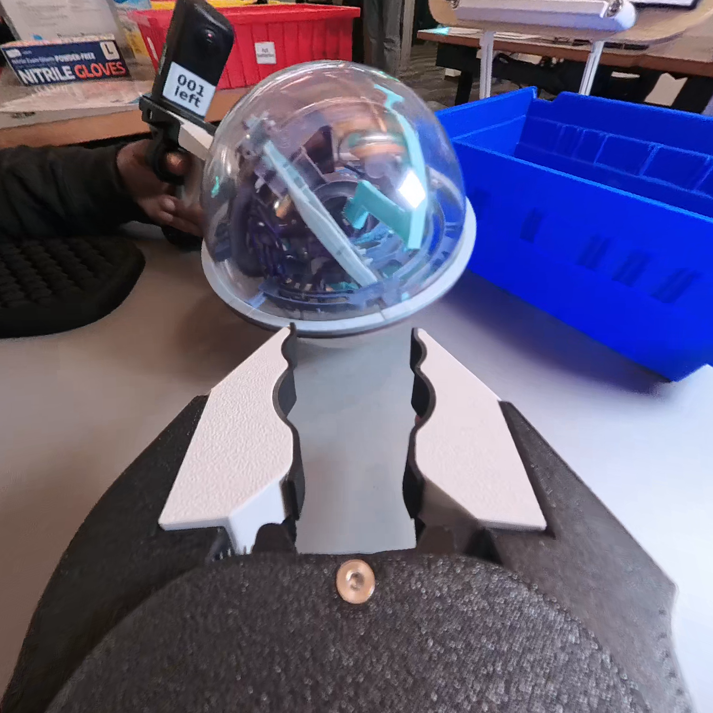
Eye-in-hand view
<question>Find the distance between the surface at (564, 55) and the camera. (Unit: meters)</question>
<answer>1.302 meters</answer>
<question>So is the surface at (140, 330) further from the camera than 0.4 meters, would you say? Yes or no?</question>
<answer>no</answer>
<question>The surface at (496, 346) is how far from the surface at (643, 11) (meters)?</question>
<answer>0.352 meters</answer>
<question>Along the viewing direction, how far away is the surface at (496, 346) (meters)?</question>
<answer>0.243 meters</answer>
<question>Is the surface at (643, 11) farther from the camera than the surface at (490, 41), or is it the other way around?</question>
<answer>the surface at (490, 41)</answer>
